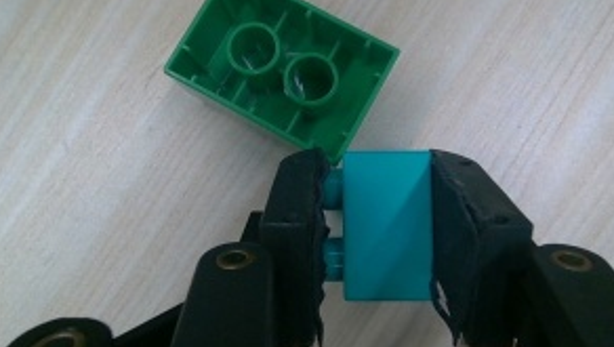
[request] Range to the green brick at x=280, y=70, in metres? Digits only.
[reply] 0.117
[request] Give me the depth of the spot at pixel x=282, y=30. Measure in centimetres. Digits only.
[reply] 11.9
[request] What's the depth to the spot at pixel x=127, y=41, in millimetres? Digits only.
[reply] 139
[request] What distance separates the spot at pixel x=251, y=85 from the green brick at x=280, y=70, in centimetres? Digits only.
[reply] 0.8
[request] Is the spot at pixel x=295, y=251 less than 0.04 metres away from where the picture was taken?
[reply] no
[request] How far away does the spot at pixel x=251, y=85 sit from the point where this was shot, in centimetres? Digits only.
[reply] 11.8
